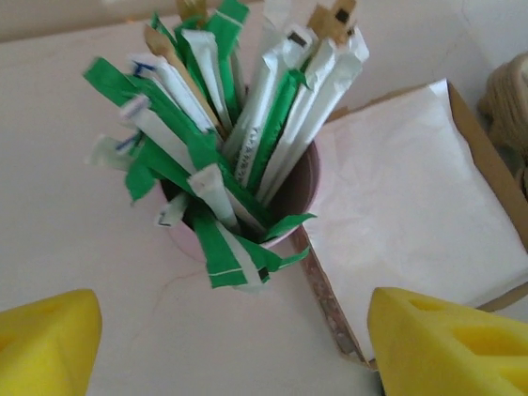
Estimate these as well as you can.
Assuming grippers parked at each side edge of the image and the closer one picks things up, will the left gripper pick up the box at (489,163)?
no
To reach the box at (489,163) from the image centre, should the gripper move towards or away from the image's right edge?
towards
